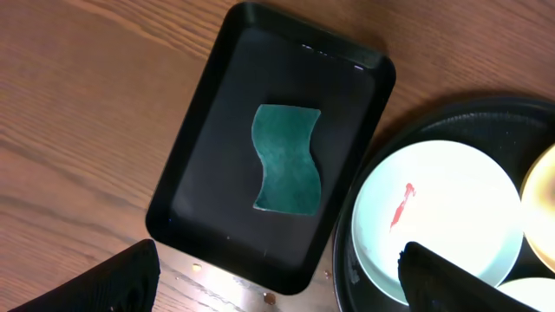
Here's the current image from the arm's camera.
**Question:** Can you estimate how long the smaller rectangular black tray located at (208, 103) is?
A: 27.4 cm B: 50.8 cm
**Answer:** A

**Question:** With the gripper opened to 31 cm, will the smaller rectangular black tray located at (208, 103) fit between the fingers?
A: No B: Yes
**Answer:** B

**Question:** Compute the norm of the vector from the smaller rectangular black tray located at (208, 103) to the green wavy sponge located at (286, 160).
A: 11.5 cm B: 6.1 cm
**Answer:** A

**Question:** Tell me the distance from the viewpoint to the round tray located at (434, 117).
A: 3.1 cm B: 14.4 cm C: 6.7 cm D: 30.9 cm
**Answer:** D

